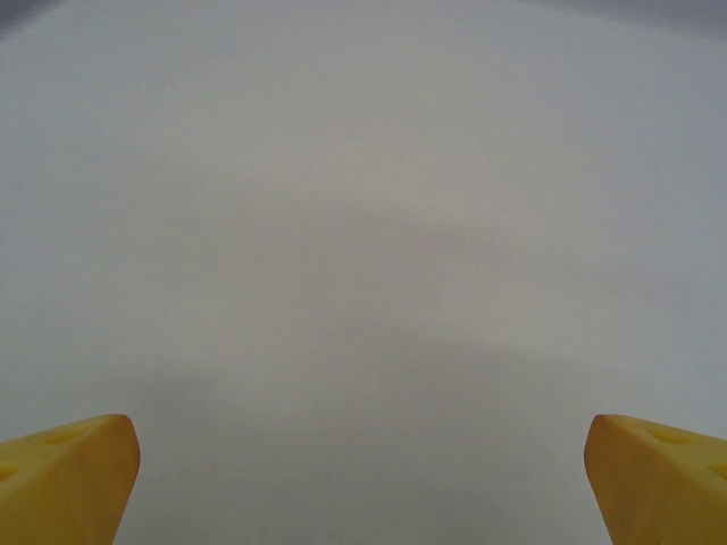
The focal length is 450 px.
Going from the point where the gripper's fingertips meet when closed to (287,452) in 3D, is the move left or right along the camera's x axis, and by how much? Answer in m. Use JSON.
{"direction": "left", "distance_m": 0.023}

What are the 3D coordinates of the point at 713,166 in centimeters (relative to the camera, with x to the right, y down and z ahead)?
(18.8, -5.6, 23.4)

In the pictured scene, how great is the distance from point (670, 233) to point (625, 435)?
0.158 meters

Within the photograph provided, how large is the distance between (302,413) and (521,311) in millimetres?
89

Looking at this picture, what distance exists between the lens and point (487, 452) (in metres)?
0.136

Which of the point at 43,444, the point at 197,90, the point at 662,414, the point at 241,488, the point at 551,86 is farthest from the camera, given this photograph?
the point at 551,86

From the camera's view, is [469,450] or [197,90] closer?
[469,450]

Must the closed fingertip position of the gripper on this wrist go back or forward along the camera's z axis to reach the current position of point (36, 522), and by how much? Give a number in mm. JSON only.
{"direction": "back", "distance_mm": 27}

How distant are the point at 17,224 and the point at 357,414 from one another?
0.494 feet

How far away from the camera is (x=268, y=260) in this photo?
6.78 inches

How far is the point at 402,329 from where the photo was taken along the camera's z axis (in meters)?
0.159

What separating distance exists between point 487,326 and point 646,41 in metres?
0.291

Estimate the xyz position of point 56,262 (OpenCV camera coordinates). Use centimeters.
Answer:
(-11.2, -0.4, 16.3)

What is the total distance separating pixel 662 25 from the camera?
338 millimetres

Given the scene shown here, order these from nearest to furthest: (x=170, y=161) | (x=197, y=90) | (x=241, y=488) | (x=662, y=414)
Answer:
(x=241, y=488) < (x=662, y=414) < (x=170, y=161) < (x=197, y=90)

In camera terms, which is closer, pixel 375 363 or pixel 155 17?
pixel 375 363

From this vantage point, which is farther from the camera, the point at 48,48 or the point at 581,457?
the point at 48,48

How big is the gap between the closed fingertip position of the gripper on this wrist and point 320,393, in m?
0.051

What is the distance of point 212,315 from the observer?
15.6 centimetres

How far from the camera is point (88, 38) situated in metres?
0.258

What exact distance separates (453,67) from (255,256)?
184 millimetres

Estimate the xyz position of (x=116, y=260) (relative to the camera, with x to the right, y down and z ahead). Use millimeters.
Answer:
(-91, -5, 166)

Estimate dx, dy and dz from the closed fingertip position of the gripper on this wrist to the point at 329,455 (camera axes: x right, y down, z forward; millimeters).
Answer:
(-11, 20, 38)

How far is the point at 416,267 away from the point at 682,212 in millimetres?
137

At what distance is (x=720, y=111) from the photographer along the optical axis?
0.267 meters

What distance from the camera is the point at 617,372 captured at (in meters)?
0.156

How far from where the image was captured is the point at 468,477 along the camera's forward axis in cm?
13.1
